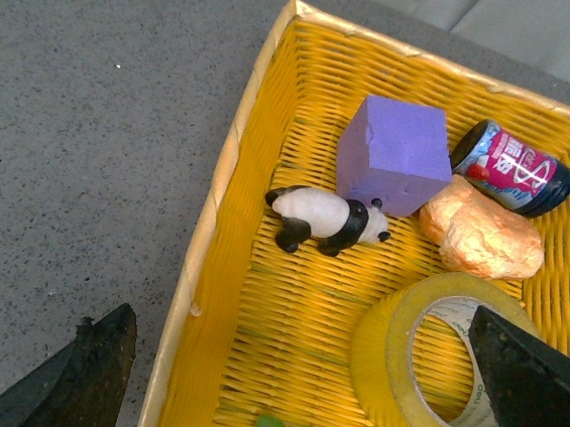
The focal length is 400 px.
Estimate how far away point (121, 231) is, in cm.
27.1
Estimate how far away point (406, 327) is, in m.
0.232
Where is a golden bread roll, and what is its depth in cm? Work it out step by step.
Location: (486, 241)
Endpoints: (426, 204), (533, 273)
Size in pixels = sqrt((533 - 426)**2 + (273 - 204)**2) = 127 px
Real size ~ 8.9 cm
Distance = focal length * real size / size in pixels = 400 * 8.9 / 127 = 28.0 cm
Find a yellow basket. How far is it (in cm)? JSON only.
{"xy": [261, 321], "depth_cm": 26.4}
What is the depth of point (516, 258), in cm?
27.1
